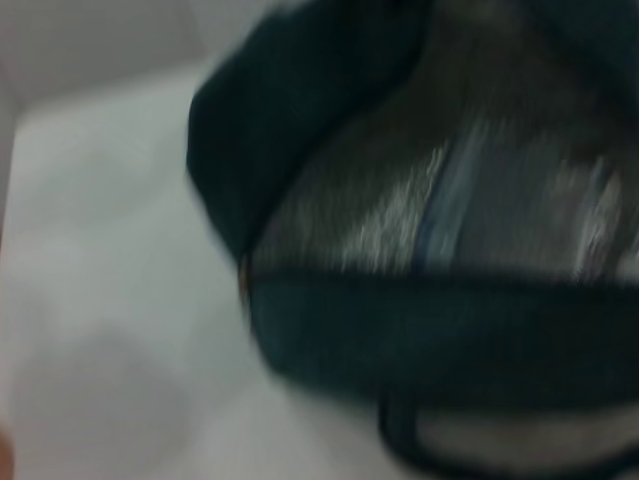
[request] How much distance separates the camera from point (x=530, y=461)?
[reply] 41.9 cm
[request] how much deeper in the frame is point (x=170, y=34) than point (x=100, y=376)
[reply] 88.1 cm
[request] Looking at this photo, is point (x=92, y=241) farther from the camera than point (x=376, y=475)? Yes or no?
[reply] Yes
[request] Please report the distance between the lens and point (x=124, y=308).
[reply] 52.5 cm
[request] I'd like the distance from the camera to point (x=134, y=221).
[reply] 58.7 cm
